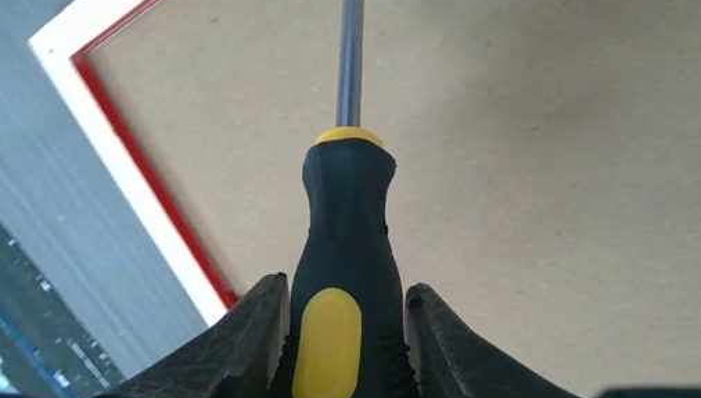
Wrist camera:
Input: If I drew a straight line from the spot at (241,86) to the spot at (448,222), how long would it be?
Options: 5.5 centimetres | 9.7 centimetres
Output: 9.7 centimetres
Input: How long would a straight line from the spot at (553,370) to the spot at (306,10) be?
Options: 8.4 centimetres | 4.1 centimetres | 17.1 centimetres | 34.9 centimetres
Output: 17.1 centimetres
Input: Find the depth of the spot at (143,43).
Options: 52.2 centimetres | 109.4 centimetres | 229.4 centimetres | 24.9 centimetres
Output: 24.9 centimetres
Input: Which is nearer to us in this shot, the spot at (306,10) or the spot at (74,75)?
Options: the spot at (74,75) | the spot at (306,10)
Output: the spot at (306,10)
